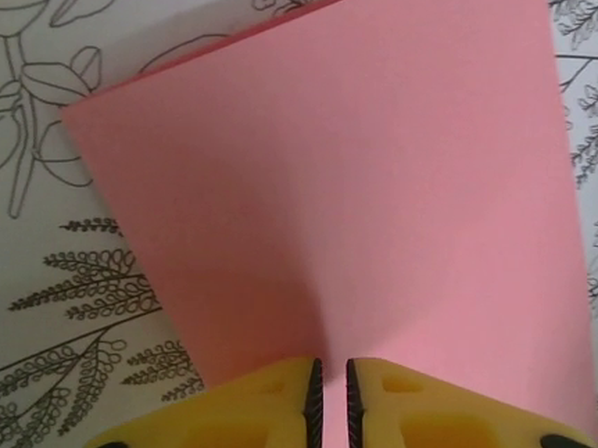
Which object lies further away from the lens, the sheet near (x=348, y=168) or pixel (x=561, y=346)?
pixel (x=561, y=346)
Which object lies further away from the lens, pixel (x=437, y=64) or pixel (x=430, y=350)?
pixel (x=430, y=350)
Which object lies further away from the lens, pixel (x=15, y=179) or pixel (x=597, y=343)?
pixel (x=597, y=343)
Tell me the distance from the viewpoint to pixel (x=106, y=346). I need it in cm. No need to be exact. Number only.
9
Judge whether pixel (x=53, y=99) lies more than 3.2 cm away from the camera. Return a boolean.
True
